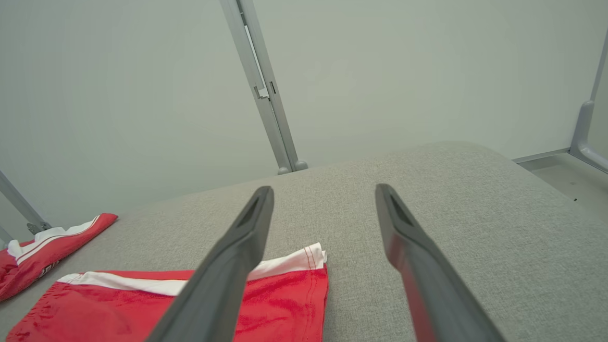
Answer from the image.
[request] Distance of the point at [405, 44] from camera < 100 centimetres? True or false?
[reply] true
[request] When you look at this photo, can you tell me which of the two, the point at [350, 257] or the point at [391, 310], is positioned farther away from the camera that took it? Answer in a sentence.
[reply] Given the point at [350, 257] and the point at [391, 310], the farther one from the lens is the point at [350, 257].
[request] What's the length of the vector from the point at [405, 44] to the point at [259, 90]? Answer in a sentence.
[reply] The point at [405, 44] and the point at [259, 90] are 40.5 centimetres apart.
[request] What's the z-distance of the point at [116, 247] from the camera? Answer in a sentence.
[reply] In this image, the depth of the point at [116, 247] is roughly 41.0 centimetres.
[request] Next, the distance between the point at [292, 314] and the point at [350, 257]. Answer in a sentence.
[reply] Taking depth into account, the point at [292, 314] and the point at [350, 257] are 9.1 centimetres apart.
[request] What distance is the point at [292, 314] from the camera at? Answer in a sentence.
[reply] Looking through the camera, the point at [292, 314] is about 22.1 centimetres away.
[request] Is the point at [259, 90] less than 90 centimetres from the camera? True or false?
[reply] true
